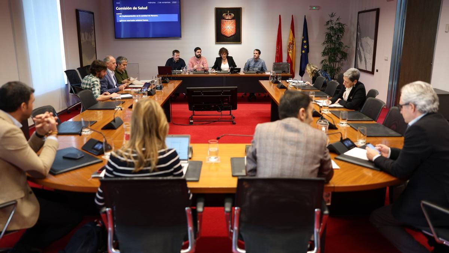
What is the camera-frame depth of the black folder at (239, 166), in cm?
245.7
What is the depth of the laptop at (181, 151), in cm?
262.1
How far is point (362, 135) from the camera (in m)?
2.963
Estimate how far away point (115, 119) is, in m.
3.447
